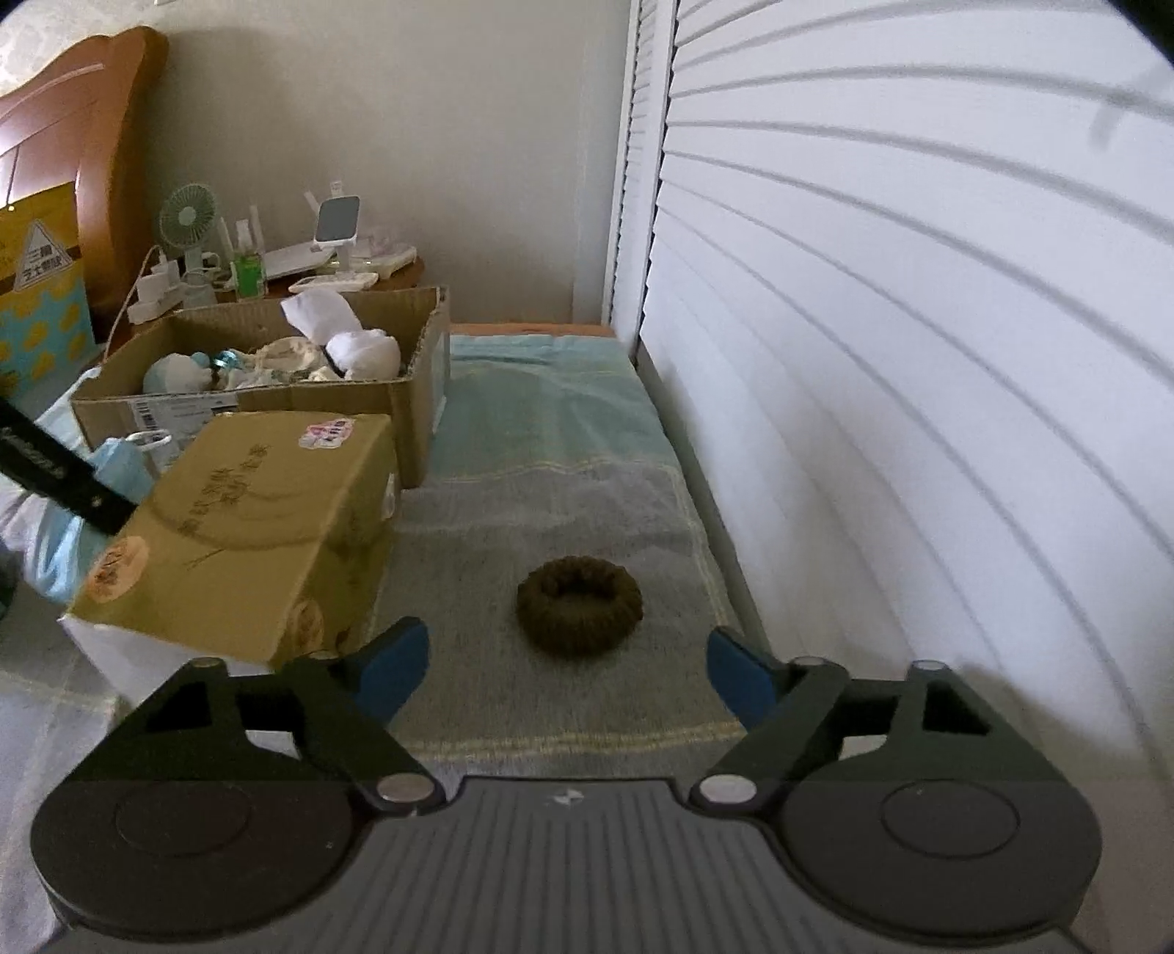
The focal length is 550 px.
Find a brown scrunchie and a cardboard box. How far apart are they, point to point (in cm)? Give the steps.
Brown scrunchie: at (577, 604), depth: about 20.6 cm
Cardboard box: at (111, 405), depth: about 21.9 cm
Offset across the image: about 27.1 cm
Depth offset = 21.9 - 20.6 = 1.3 cm
Distance = sqrt(offset across the image^2 + depth offset^2) = sqrt(27.1^2 + 1.3^2) = 27.1 cm
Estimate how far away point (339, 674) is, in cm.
9.2
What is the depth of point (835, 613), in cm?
17.2
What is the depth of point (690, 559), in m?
0.244
